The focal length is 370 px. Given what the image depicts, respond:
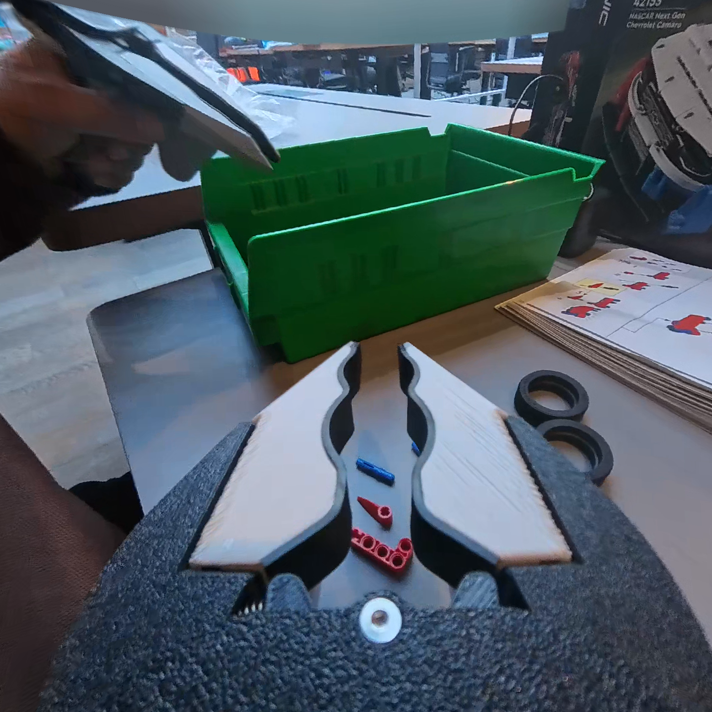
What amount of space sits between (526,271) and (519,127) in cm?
39.5

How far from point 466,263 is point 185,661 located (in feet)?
0.965

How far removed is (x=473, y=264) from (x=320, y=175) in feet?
0.671

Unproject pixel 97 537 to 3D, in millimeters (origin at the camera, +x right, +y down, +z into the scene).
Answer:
(-151, 108, 222)

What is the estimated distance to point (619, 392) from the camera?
235 mm

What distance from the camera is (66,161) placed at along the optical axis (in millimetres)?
305

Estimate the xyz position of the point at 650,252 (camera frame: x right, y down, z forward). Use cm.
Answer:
(31.5, -10.9, 37.9)

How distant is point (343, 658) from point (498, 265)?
0.319 metres

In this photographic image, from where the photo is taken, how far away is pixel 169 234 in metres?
2.469

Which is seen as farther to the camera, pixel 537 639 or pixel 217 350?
pixel 217 350

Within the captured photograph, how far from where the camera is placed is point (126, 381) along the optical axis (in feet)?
0.954

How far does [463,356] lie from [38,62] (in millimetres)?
333

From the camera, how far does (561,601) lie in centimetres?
5.2

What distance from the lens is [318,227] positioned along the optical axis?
22.4cm

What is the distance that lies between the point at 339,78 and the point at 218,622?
4.219 meters

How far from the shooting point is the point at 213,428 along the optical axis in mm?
246

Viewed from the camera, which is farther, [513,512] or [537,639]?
[513,512]

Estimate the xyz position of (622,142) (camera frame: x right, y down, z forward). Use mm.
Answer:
(269, -213, 369)

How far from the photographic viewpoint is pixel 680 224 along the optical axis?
13.70 inches

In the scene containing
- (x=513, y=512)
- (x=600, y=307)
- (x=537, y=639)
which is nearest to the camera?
(x=537, y=639)

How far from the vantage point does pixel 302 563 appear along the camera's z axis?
0.064 meters

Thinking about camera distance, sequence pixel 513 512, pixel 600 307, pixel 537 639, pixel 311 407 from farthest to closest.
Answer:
pixel 600 307, pixel 311 407, pixel 513 512, pixel 537 639

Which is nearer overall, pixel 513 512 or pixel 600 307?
pixel 513 512
